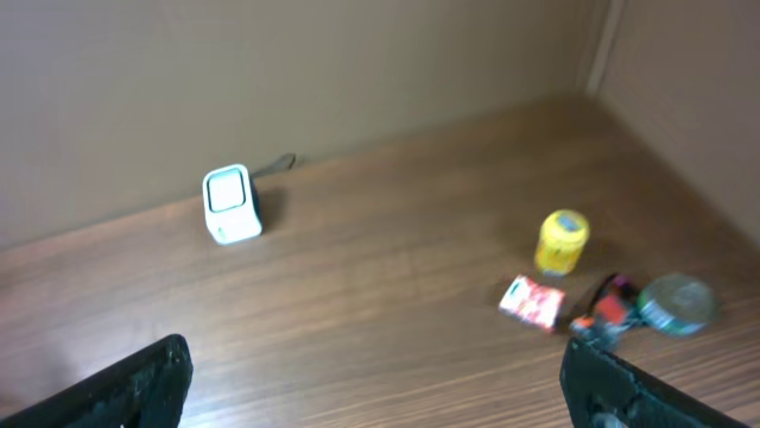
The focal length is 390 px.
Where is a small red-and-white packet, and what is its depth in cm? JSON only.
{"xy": [531, 301], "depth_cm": 53.1}
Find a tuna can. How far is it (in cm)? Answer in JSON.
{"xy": [677, 303], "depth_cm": 48.0}
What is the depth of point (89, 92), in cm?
64.8
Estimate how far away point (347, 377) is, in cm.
53.5
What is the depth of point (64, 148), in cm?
71.3
